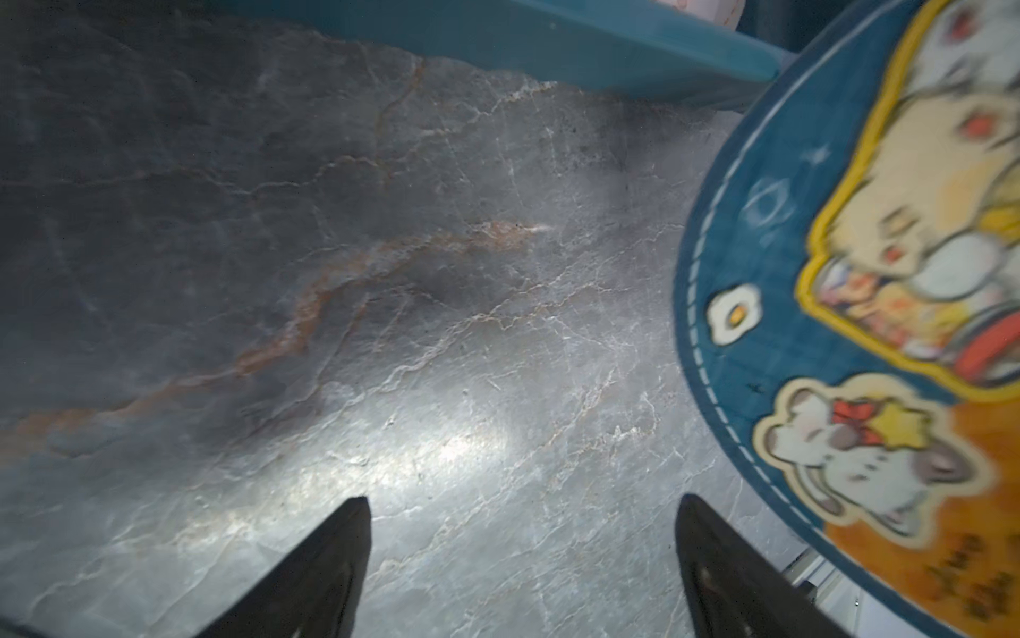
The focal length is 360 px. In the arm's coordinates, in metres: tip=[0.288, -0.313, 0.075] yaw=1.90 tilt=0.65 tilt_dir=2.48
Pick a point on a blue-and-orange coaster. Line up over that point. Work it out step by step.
Blue-and-orange coaster: at (848, 291)
Spot straight below the gripper: (435, 434)
Gap right in the image ≈ 0.071 m
Gap up in the image ≈ 0.055 m
Image right, in the arm's axes = (cos(yaw), sin(yaw)) = (cos(1.90), sin(1.90)) = (-0.323, 0.946)
Image up, in the arm's axes = (-sin(yaw), cos(yaw)) = (-0.946, -0.323)
Move = gap right × image right + gap up × image up = 0.071 × (-0.323, 0.946) + 0.055 × (-0.946, -0.323) = (-0.075, 0.049) m
New position = tip + move = (0.288, -0.313) + (-0.075, 0.049) = (0.213, -0.264) m
Length of the move = √((-0.075)² + 0.049²) = 0.090 m
Lined up before moving (within 0.02 m)? 0.090 ≥ 0.02, so no
